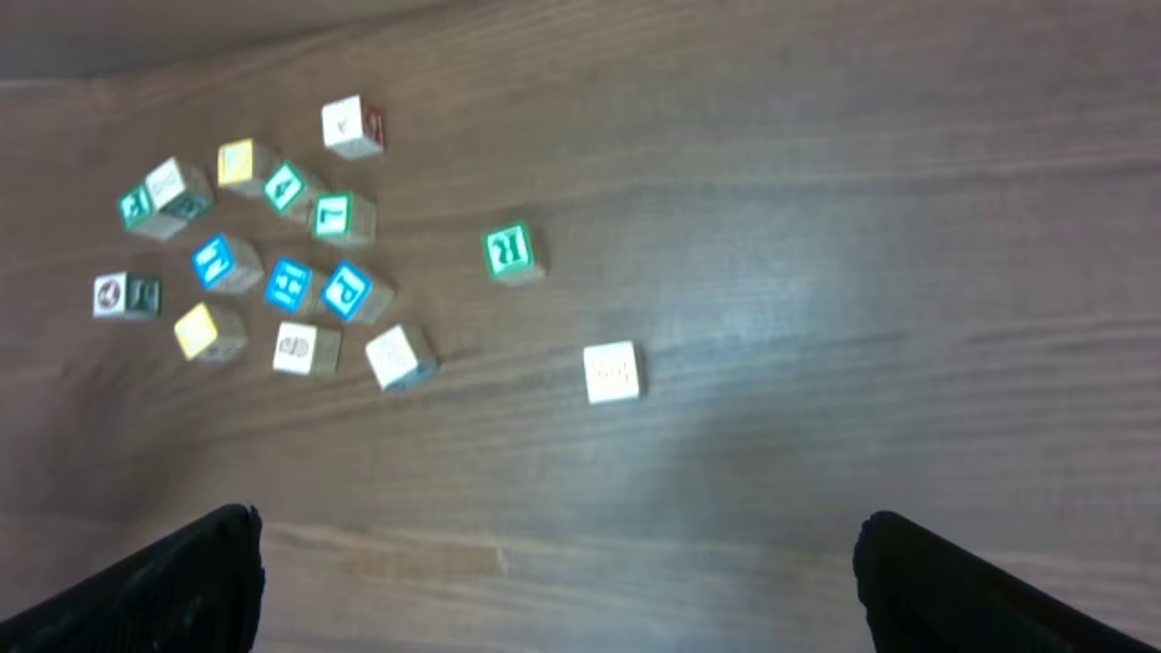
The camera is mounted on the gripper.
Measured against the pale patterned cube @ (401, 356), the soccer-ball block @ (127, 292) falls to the left in the image.
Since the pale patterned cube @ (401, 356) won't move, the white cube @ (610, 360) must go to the left in the image to meet it.
